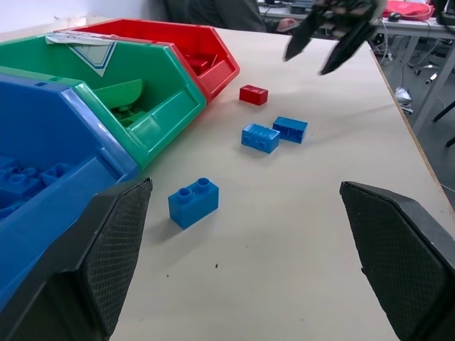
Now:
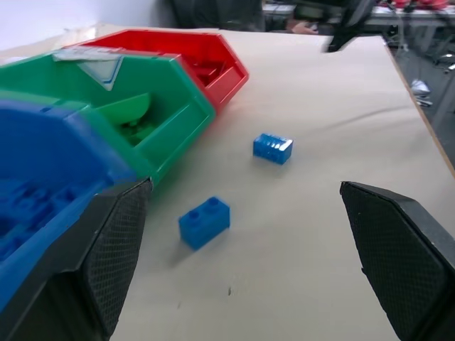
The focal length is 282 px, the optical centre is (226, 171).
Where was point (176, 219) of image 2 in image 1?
[166, 196]
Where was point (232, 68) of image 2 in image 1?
[224, 61]
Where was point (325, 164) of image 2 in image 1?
[311, 155]
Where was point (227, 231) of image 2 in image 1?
[215, 212]
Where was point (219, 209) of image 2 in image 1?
[208, 189]
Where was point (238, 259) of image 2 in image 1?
[225, 237]
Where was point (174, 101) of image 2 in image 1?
[166, 89]
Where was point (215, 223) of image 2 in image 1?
[204, 203]
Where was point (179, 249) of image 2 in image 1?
[168, 226]
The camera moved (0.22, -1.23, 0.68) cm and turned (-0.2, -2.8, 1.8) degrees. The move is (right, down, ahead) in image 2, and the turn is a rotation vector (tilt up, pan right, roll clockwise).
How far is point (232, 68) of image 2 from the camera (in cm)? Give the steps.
Same point in image 1: (224, 61)
Lens distortion: small
With the camera's turn undone = (224, 61) rotated by (0.2, 2.8, -1.8) degrees = (234, 60)
Parallax in y = 60 - 68 = -8 px, too small to triangulate
Estimated depth: about 33.3 cm
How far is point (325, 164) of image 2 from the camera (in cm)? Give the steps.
Same point in image 1: (311, 155)
Lens distortion: small
With the camera's turn undone = (311, 155) rotated by (0.2, 2.8, -1.8) degrees = (326, 151)
Parallax in y = 151 - 164 = -13 px
Pixels from centre = 151 - 171 = -20 px
Depth = (focal length * move down - pixels from centre * move ahead) / parallax = (282 * (-1.23) - (-20) * 0.68) / (-13) = (-346.86 - (-13.6)) / (-13) = -333.26 / (-13) = 25.6 cm
